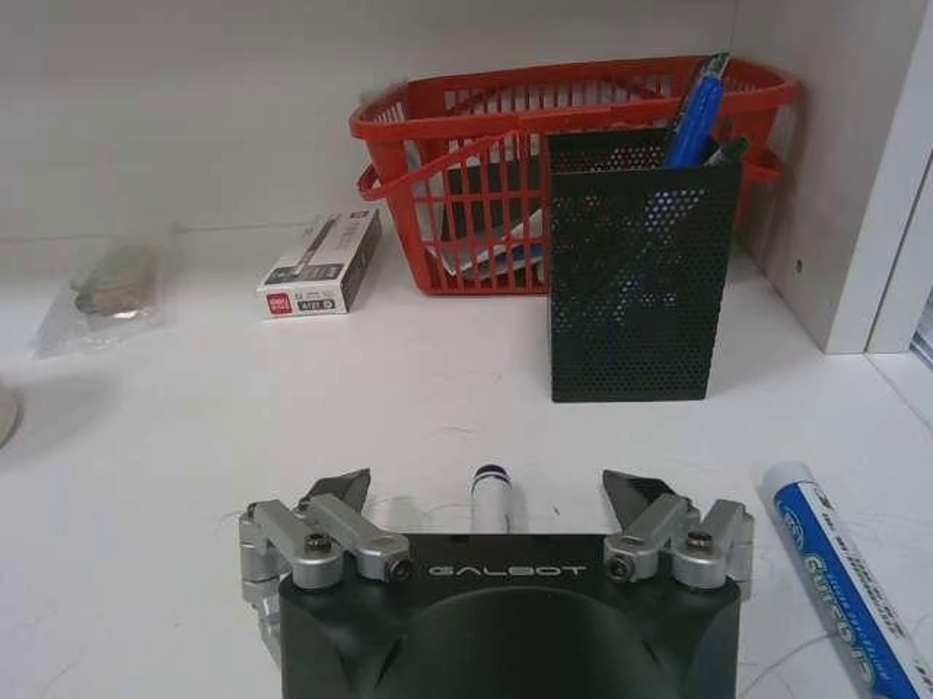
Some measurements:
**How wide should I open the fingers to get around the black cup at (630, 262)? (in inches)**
around 2.8 in

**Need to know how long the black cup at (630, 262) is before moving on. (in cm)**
around 12.9 cm

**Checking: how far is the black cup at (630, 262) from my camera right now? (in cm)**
around 23.2 cm

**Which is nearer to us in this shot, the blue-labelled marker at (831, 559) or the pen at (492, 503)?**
the blue-labelled marker

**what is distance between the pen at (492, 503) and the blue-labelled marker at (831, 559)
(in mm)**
around 110 mm

